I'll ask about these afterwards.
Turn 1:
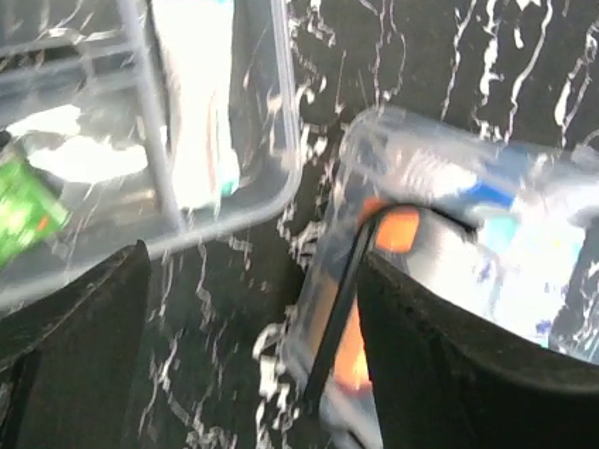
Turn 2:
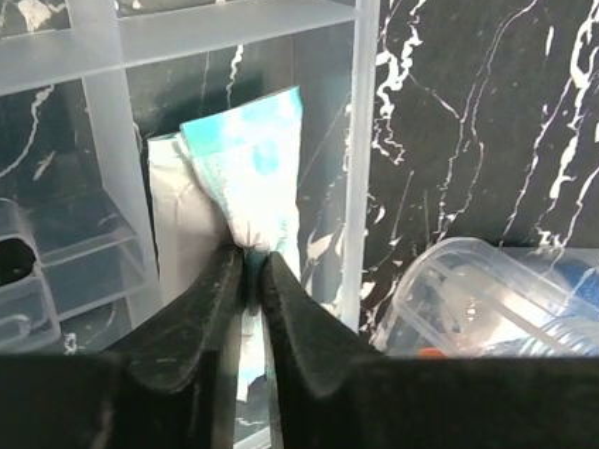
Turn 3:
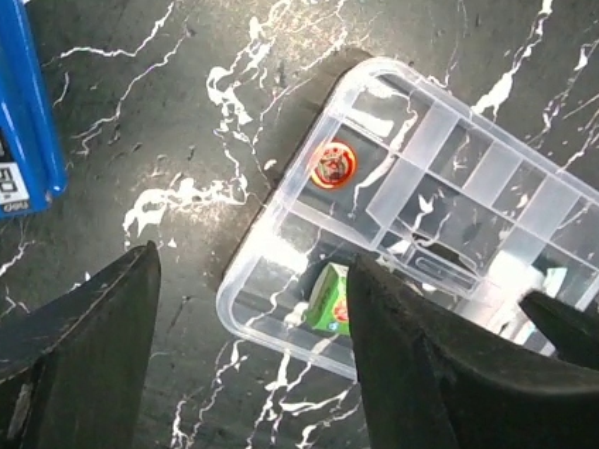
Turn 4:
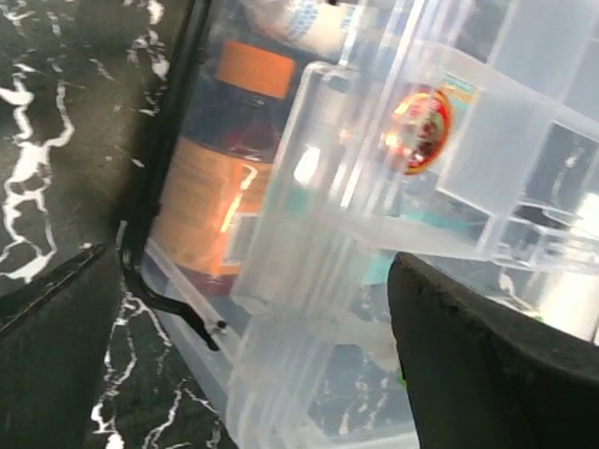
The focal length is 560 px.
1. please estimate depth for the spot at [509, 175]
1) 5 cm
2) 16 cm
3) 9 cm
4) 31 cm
2
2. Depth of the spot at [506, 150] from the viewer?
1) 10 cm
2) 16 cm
2
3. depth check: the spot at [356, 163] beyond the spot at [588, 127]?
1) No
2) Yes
1
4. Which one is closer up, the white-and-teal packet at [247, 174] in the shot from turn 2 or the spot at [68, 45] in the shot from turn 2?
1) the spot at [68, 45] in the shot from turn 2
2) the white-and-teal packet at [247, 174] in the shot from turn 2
1
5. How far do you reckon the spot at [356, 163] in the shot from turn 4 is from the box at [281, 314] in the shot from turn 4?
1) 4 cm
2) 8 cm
1
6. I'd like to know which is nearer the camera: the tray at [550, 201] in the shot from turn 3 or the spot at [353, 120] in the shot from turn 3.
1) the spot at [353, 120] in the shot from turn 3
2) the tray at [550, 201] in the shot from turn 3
1
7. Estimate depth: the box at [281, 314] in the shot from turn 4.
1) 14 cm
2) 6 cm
1
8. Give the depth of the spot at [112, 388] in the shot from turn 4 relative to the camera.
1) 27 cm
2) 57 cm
1
